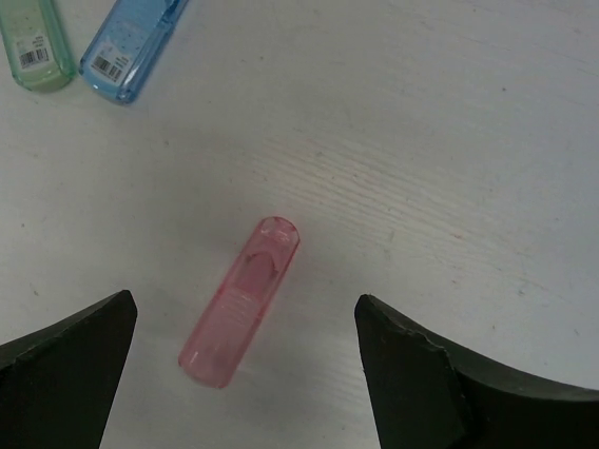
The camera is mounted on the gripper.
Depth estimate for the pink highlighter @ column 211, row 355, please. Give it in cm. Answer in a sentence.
Seen from the camera, the pink highlighter @ column 211, row 355 lies at a depth of 19.1 cm.
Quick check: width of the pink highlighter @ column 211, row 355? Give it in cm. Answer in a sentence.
The width of the pink highlighter @ column 211, row 355 is 2.5 cm.
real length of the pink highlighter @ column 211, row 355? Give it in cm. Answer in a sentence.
End to end, the pink highlighter @ column 211, row 355 spans about 8.5 cm.
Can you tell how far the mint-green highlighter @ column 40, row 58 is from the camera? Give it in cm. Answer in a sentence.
The mint-green highlighter @ column 40, row 58 appears at a camera distance of 18.3 cm.
